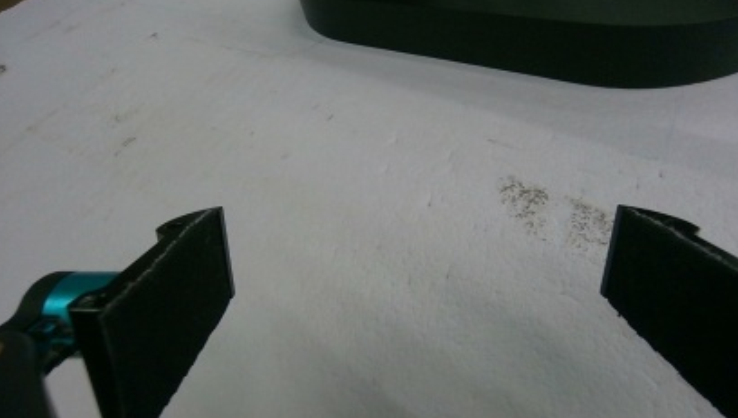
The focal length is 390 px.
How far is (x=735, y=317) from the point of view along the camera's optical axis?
6.1 cm

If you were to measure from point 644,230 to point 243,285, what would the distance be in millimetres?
132

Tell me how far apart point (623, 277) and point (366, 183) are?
107 mm

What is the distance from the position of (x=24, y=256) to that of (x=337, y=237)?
160mm

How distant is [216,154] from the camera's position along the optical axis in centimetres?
20.9

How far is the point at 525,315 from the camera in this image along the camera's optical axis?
4.85 inches

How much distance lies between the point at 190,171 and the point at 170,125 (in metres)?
0.051

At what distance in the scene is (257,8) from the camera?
0.317 m

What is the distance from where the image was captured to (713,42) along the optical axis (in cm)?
15.5

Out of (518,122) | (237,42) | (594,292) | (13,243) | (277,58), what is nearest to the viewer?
(594,292)

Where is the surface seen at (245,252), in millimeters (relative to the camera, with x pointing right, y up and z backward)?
(-51, -18, -164)

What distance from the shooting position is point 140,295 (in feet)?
0.204

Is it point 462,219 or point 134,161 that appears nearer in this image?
point 462,219

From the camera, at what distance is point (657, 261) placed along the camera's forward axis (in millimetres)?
75

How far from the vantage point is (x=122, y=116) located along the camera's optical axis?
25.6 cm

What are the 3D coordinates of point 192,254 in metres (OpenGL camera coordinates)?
(-0.034, -0.009, -0.077)

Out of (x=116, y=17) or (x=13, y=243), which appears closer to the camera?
(x=13, y=243)

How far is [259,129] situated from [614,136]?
0.556ft

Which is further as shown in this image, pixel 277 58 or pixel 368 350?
pixel 277 58

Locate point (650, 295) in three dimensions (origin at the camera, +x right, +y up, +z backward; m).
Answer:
(0.056, -0.017, -0.077)

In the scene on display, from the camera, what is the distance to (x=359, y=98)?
21.1cm

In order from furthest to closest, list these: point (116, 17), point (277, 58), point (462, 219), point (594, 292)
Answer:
point (116, 17) → point (277, 58) → point (462, 219) → point (594, 292)

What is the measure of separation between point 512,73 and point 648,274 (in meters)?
0.146
